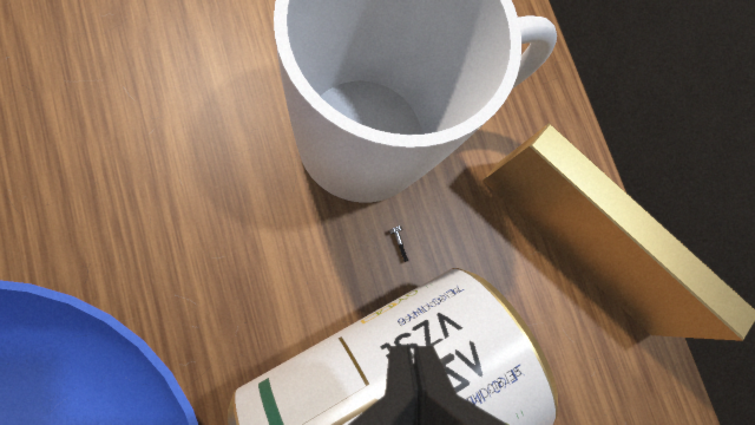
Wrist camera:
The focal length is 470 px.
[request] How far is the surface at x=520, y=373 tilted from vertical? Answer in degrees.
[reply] 85°
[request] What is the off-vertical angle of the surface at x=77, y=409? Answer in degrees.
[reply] 86°
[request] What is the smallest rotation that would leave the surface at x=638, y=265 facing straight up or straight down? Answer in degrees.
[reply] 90°
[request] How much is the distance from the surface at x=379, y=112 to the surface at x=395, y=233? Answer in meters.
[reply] 0.066 m
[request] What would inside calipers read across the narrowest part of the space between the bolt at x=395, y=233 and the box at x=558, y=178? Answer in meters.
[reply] 0.054 m
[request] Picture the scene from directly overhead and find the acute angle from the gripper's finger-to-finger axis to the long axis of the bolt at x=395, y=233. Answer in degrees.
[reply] 71°
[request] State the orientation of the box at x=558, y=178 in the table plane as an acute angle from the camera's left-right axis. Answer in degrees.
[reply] 42°
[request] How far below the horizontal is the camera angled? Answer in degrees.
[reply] 75°
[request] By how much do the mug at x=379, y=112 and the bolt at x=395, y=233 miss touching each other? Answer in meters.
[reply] 0.016 m
